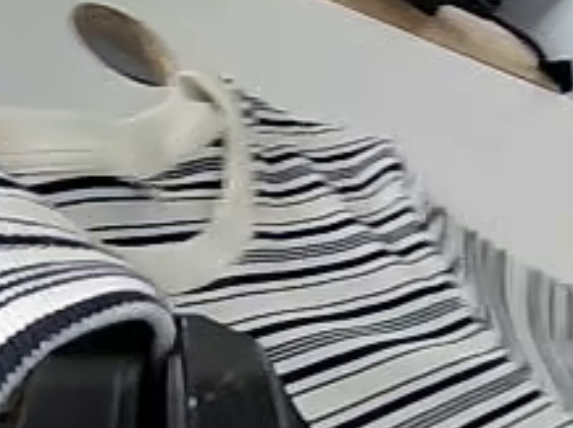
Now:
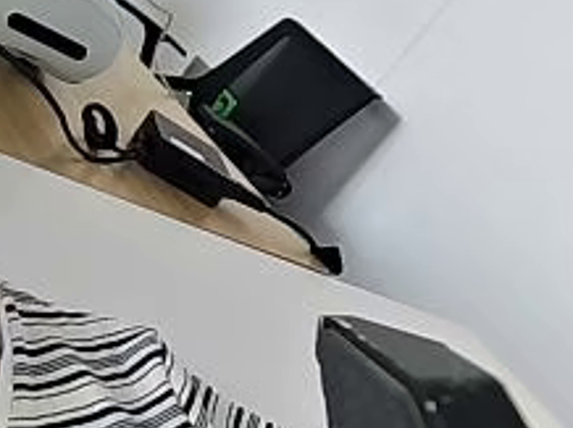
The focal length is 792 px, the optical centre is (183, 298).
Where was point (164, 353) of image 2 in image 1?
[400, 167]
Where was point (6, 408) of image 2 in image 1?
[250, 213]
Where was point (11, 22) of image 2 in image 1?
out of view
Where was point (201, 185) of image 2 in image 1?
out of view
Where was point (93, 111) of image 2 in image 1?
out of view
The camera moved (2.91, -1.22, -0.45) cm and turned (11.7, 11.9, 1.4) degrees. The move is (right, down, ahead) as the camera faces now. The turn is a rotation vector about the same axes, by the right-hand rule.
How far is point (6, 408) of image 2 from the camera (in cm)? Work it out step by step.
Same point in image 1: (250, 213)
Lens distortion: small
Corrected for the turn = (250, 213) rotated by (-11.7, -11.9, -1.4) degrees = (84, 376)
Shift in x = 84 - 6 = 78 px
Pixels from centre = 84 - 183 = -99 px
Depth = (focal length · move right - pixels from centre · move ahead) / shift = (792 · 2.91 - (-99) · (-0.45)) / 78 = (2304.72 - 44.55) / 78 = 2260.17 / 78 = 29.0 cm
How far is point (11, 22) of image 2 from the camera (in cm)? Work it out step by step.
Same point in image 1: out of view, so can't triangulate
Depth ≈ 59.9 cm
